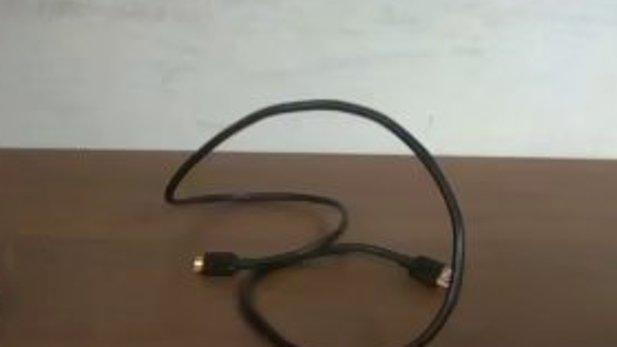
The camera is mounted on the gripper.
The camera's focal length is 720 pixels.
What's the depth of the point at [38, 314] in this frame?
40.5 centimeters
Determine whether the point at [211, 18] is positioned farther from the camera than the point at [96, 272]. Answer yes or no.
yes
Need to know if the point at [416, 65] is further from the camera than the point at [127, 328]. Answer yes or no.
yes
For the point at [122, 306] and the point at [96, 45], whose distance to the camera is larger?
the point at [96, 45]
